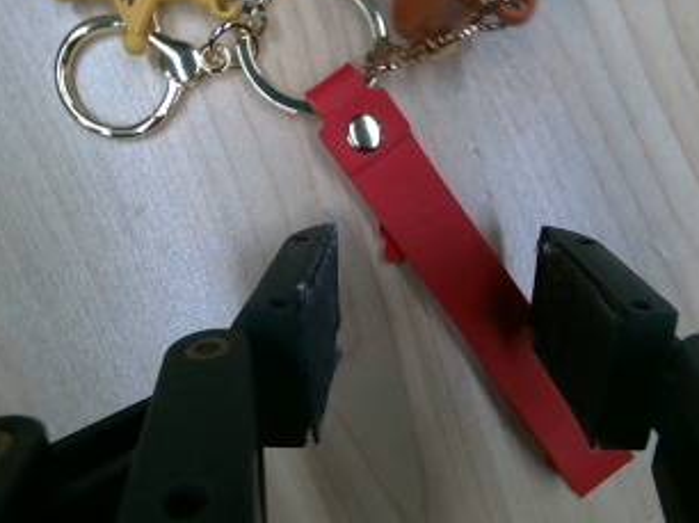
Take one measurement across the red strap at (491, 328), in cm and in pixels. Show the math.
Actual size ≈ 10.9 cm
Endpoints: (326, 81), (597, 485)
Size in pixels = sqrt((597 - 326)^2 + (485 - 81)^2) = 486 px
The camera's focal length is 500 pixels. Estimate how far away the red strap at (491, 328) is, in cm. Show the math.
Distance = focal length * actual size / size in pixels = 500 * 10.9 / 486 = 11.2 cm
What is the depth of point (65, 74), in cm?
9.8
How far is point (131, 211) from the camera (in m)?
0.103
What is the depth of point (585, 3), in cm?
11.2
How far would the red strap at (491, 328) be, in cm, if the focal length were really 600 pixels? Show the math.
Distance = focal length * actual size / size in pixels = 600 * 10.9 / 486 = 13.5 cm
